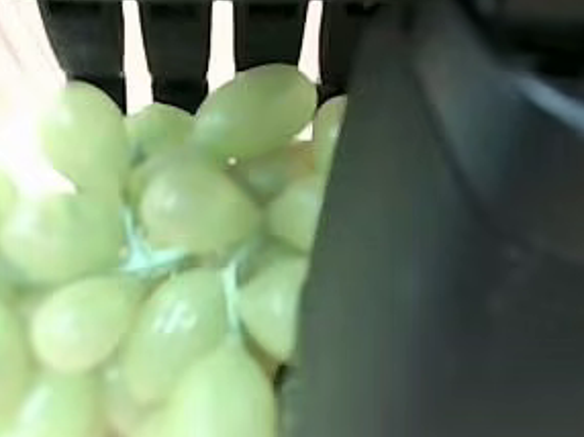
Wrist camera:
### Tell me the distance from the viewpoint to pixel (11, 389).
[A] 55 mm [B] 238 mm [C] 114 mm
C

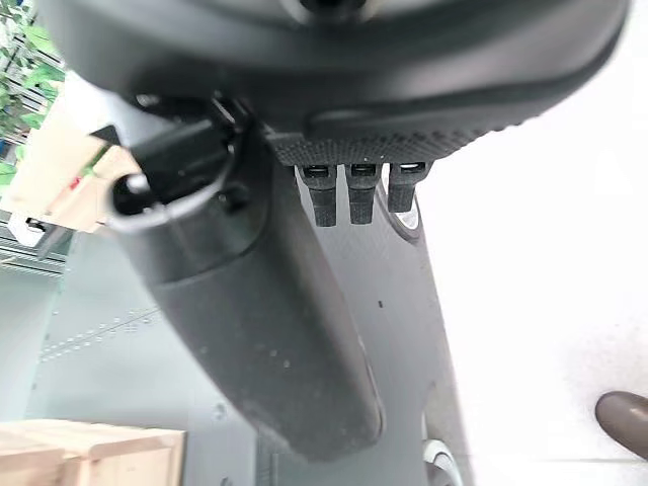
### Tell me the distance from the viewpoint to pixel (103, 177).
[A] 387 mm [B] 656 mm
A

